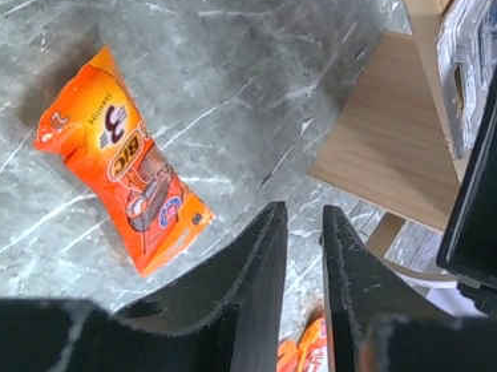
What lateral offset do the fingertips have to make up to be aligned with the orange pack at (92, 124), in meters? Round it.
0.12 m left
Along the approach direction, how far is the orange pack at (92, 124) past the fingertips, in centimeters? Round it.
11 cm
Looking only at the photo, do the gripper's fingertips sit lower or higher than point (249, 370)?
higher
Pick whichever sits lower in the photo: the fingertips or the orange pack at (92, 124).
the fingertips
